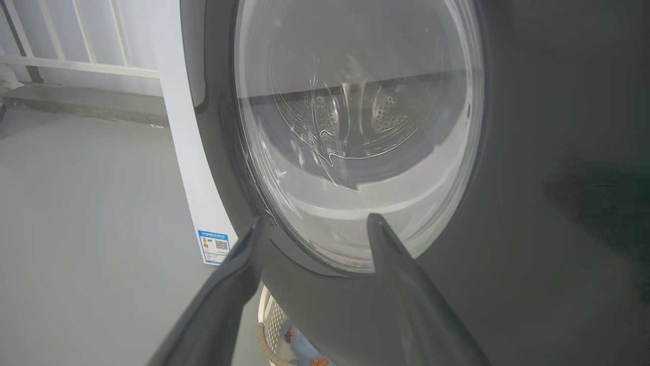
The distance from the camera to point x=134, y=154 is 38.2 in.
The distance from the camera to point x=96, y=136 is 40.8 in.
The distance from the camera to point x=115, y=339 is 17.6 in.
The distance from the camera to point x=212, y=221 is 19.9 in.
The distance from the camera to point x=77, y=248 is 23.6 in.
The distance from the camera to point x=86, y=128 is 43.0 in.
